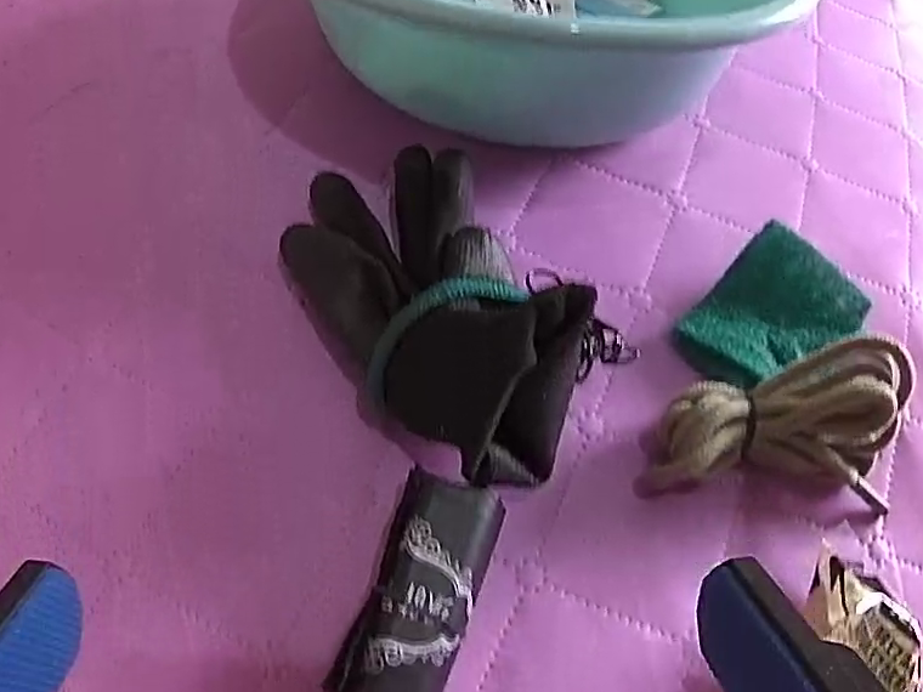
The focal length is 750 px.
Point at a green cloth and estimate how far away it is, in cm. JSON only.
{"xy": [776, 305], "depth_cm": 26.3}
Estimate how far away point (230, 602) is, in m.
0.219
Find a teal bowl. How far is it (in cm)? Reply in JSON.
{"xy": [527, 80], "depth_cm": 26.0}
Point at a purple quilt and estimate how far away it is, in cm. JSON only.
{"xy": [7, 321], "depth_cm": 27.2}
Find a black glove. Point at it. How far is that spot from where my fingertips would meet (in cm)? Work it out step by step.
Where the fingertips would meet: at (381, 548), depth ≈ 13.1 cm
Black glove: at (473, 359), depth ≈ 20.9 cm
Forward = object depth − fingertip depth = 20.9 − 13.1 = 7.8 cm
Right of the fingertips ≈ 2.6 cm
Down from the fingertips ≈ -3.3 cm
Total distance = √(forward² + right² + down²) = √(7.8² + 2.6² + (-3.3)²) = 8.9 cm
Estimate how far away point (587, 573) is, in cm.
22.4
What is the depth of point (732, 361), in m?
0.249
